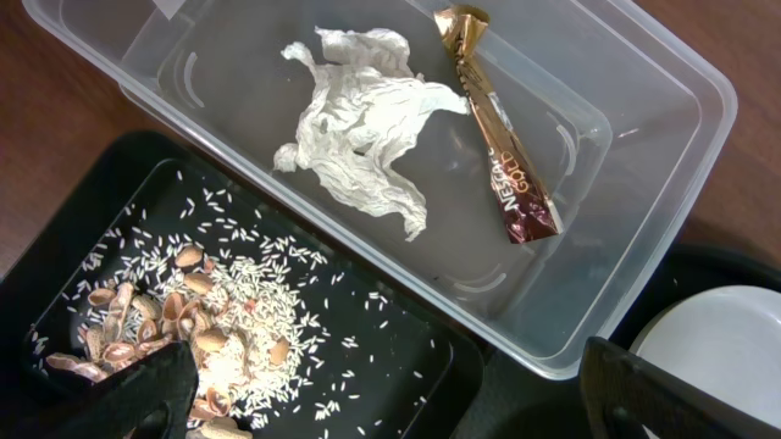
Query: i need the depth for the crumpled white tissue
Report lengths in millimetres. A rough figure will do. Just the number.
Result: 250
Query: i need the depth for the gold-brown wrapper
Report lengths in millimetres. A rough figure will do. Just the number.
Result: 273
Query: What lateral and vertical jog brings the TCP onto the line toward the gold-brown wrapper? Report lengths in millimetres. A rough figure will do.
Result: 71 right, 13 up
Query: how much do i slide the jaws over and up or down so they're lined up on the crumpled white tissue
Report lengths in millimetres. A rough figure will do.
Result: 19 left, 10 up
